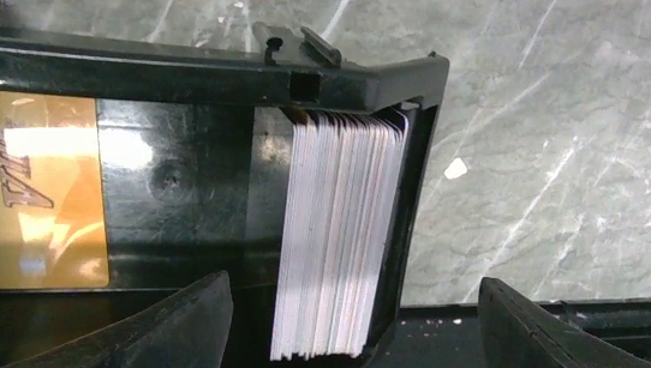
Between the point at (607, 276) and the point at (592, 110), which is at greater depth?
point at (607, 276)
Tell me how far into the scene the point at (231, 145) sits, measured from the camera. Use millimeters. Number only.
200
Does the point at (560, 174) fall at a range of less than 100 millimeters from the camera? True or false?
false
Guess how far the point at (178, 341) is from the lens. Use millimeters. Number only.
113
